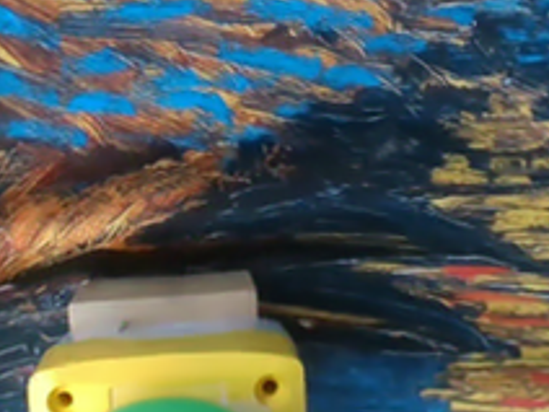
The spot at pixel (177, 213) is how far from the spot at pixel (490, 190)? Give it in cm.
11.2 centimeters
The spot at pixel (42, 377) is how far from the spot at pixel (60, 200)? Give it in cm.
11.6 centimeters
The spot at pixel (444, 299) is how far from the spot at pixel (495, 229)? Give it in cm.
3.1 centimeters
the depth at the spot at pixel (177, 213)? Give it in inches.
15.9 inches
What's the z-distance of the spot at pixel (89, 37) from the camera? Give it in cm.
41.0 centimeters
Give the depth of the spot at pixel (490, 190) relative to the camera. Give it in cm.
41.8 centimeters
